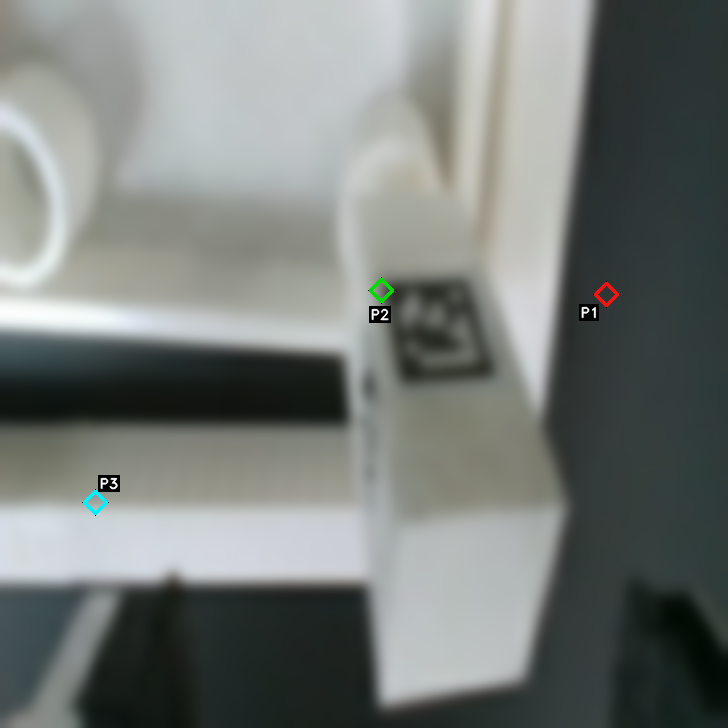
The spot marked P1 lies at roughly 19.6 centimetres from the camera.
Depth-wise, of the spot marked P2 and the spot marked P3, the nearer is the spot marked P2.
